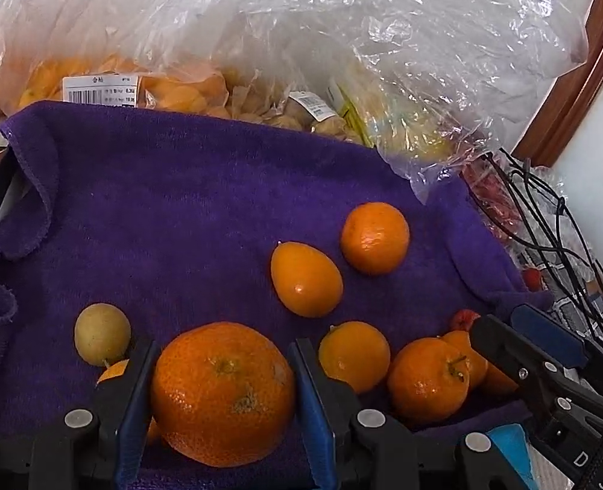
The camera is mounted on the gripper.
Need depth of the mandarin at pixel (375, 237) from the camera. Use meters.
Answer:
0.215 metres
What distance is there between the purple towel at pixel (140, 209) and the oval kumquat at pixel (306, 278)? Use meters.
Answer:
0.101 metres
camera to point (123, 50) distance pls
Use meters.
Answer:
0.184 metres
Point (2, 416) or the oval kumquat at pixel (306, 278): which one is nearer the camera?
Answer:
Point (2, 416)
Is the small yellow-green fruit at pixel (102, 334) nearer to the camera than the purple towel at pixel (140, 209), or the other way round?
Answer:
The small yellow-green fruit
Looking at this photo, what's the depth of the large orange tangerine at pixel (224, 392)? Use meters.
Answer:
0.086 metres
what's the real distance the small yellow-green fruit at pixel (102, 334) to the mandarin at pixel (375, 237)
Use meters.
Answer:
0.154 metres
